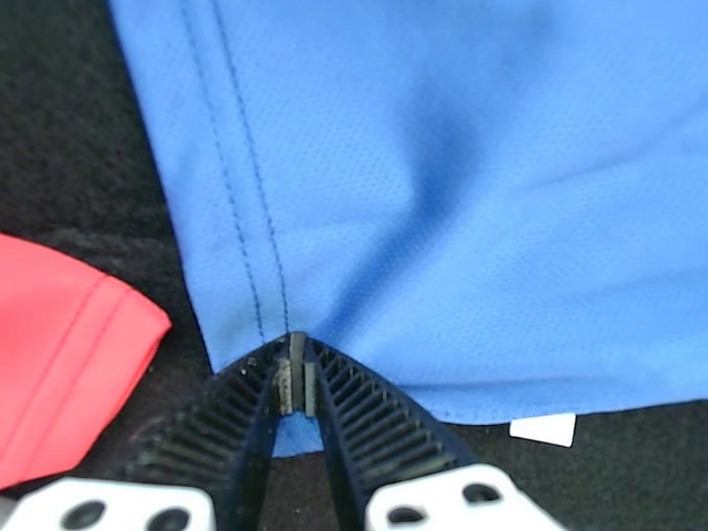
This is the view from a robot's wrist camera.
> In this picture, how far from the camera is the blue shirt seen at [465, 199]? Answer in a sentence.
Its depth is about 108 millimetres.
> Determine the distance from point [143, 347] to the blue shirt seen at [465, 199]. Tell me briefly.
Roughly 82 millimetres.
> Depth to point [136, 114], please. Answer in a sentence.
It's roughly 111 millimetres from the lens.
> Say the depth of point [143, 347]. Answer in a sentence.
It's about 119 millimetres away.
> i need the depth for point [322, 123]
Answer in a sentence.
The depth is 113 millimetres.
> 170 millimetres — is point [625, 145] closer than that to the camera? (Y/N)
Y
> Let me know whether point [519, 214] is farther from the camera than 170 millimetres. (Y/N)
N
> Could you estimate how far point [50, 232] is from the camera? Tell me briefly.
120 millimetres.
